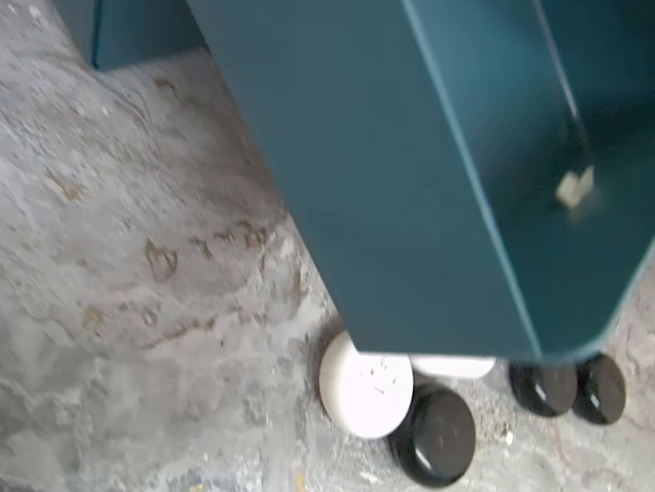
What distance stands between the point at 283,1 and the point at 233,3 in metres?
0.016

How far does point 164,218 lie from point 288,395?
3.54 inches

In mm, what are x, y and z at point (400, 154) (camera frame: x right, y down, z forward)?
(14, -17, 90)

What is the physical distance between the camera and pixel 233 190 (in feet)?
0.649

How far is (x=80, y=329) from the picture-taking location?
15.1cm

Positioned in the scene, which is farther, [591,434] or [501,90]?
[591,434]

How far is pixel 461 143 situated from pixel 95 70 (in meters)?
0.159

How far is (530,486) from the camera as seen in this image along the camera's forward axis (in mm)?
259

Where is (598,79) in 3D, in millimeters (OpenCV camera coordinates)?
(123, -70, 212)

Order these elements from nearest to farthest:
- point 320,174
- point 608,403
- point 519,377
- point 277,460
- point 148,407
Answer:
point 320,174, point 148,407, point 277,460, point 519,377, point 608,403

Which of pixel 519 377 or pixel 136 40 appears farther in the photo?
pixel 519 377

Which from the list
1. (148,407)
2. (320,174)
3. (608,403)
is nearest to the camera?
(320,174)

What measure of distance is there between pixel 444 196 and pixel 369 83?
0.025m

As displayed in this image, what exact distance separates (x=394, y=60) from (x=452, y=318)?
0.169 ft

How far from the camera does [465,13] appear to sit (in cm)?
18.5

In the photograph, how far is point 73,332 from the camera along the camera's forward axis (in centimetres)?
15.0

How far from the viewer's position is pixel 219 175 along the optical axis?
0.196 meters

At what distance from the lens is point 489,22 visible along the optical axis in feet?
0.636

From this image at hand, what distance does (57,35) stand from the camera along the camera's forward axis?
173mm

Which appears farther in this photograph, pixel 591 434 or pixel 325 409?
pixel 591 434

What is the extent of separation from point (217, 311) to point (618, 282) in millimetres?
140

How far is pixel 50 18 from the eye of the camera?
6.82 inches

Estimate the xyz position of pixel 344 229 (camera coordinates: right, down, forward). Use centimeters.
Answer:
(0.4, -0.3, 11.0)
